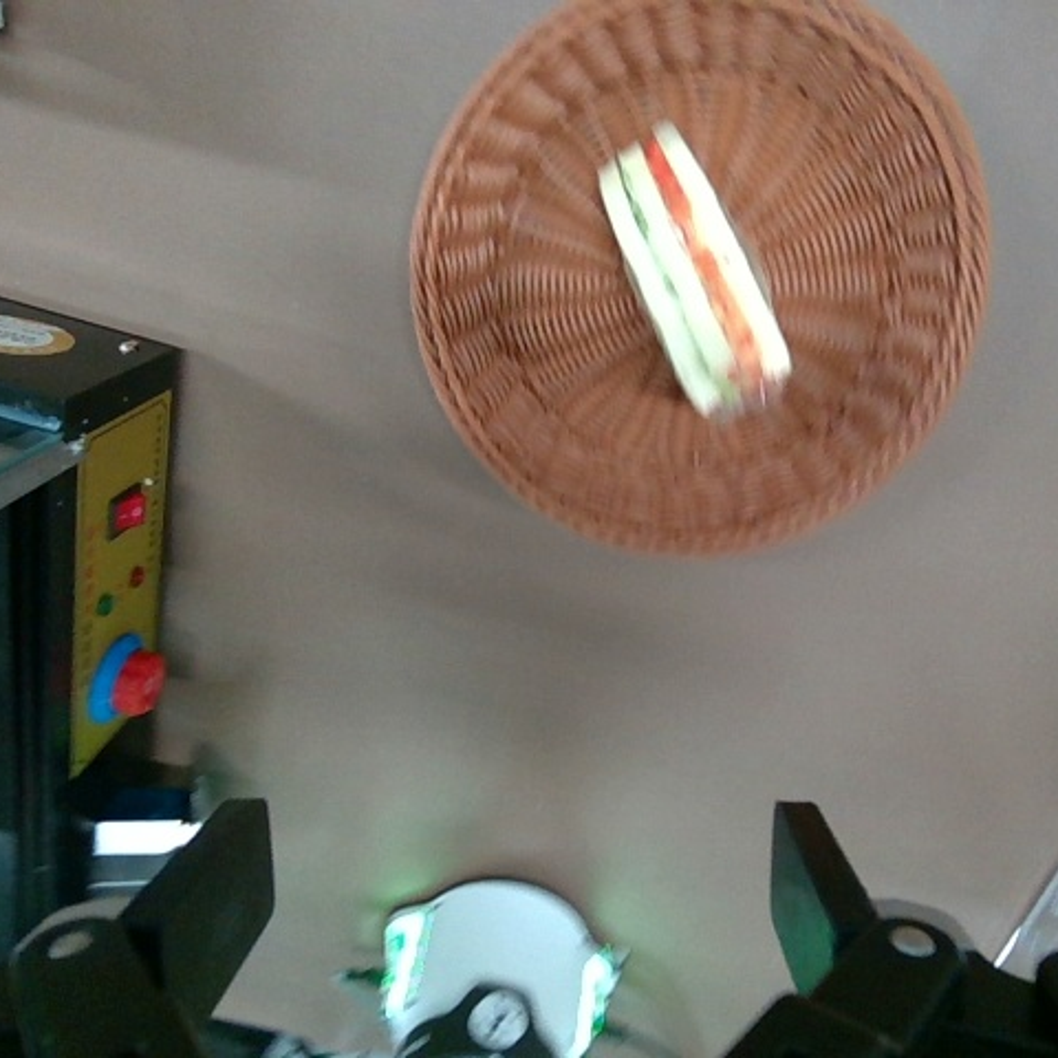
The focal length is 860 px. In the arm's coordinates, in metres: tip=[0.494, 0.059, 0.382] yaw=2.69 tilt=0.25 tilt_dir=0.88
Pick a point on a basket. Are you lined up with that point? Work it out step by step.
Basket: pixel (521, 395)
Going straight down, the gripper lands at: (604, 379)
Offset right in the picture ≈ -0.048 m
Offset up in the picture ≈ -0.008 m
Picture right, in the arm's axes = (cos(yaw), sin(yaw)) = (cos(2.69), sin(2.69)) = (-0.900, 0.436)
Picture up, in the arm's axes = (-sin(yaw), cos(yaw)) = (-0.436, -0.900)
Move = offset right × picture right + offset up × picture up = -0.048 × (-0.900, 0.436) + (-0.008) × (-0.436, -0.900) = (0.047, -0.014) m
Target = tip + move = (0.494, 0.059) + (0.047, -0.014) = (0.541, 0.045) m
Length of the move = √(0.047² + (-0.014)²) = 0.049 m
Lined up (within 0.02 m)? 0.049 ≥ 0.02, so no
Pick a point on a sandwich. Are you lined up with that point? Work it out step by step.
Sandwich: pixel (695, 270)
Going straight down, the gripper lands at: (604, 379)
Offset right in the picture ≈ 0.046 m
Offset up in the picture ≈ 0.071 m
Picture right, in the arm's axes = (cos(yaw), sin(yaw)) = (cos(2.69), sin(2.69)) = (-0.900, 0.436)
Picture up, in the arm's axes = (-sin(yaw), cos(yaw)) = (-0.436, -0.900)
Move = offset right × picture right + offset up × picture up = 0.046 × (-0.900, 0.436) + 0.071 × (-0.436, -0.900) = (-0.072, -0.044) m
Target = tip + move = (0.494, 0.059) + (-0.072, -0.044) = (0.422, 0.015) m
Length of the move = √((-0.072)² + (-0.044)²) = 0.084 m
Lined up (within 0.02 m)? 0.084 ≥ 0.02, so no
